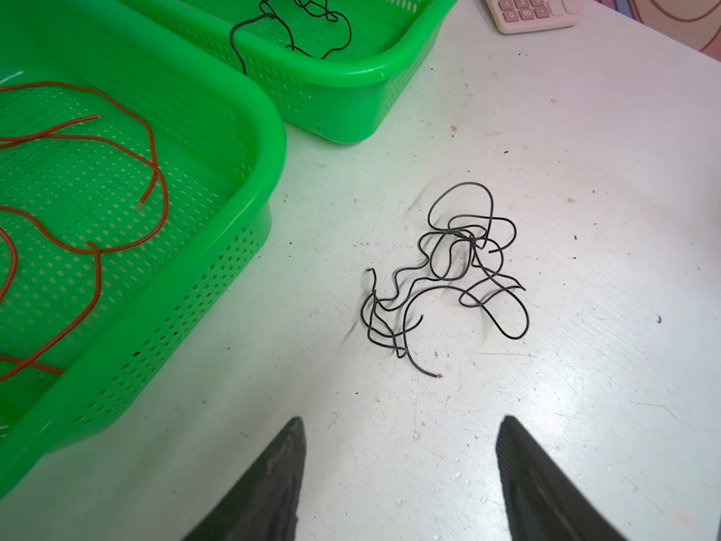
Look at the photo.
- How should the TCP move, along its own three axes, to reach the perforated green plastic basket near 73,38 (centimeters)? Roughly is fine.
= 26 to the left; 13 up; 24 forward
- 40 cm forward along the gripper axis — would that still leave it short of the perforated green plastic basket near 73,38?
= nope
